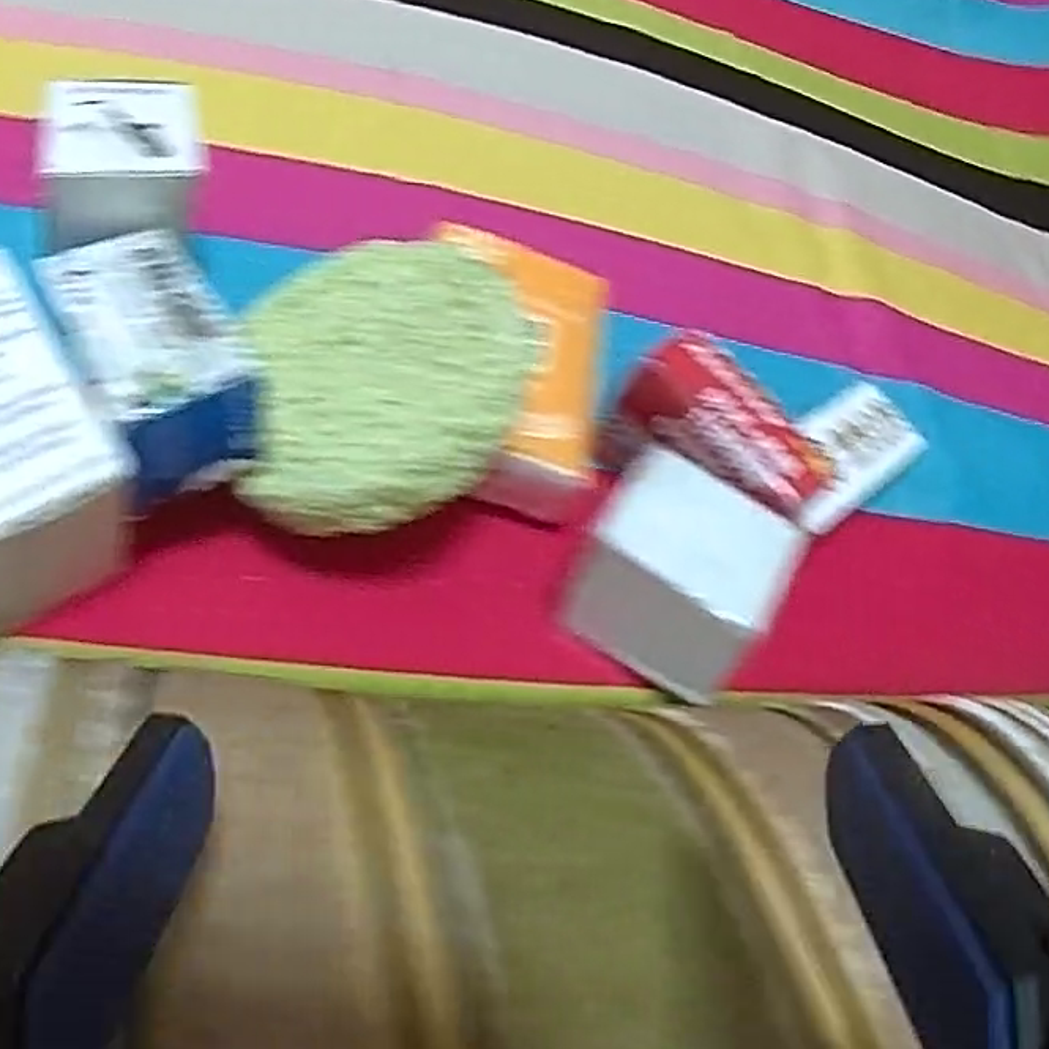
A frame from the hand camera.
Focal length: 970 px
The plain white carton @ <686, 562> has a width of 4.5 cm.
From the viewpoint of this photo, the red carton @ <686, 399> is 23.9 cm away.
The depth at the orange carton @ <538, 477> is 23.2 cm.
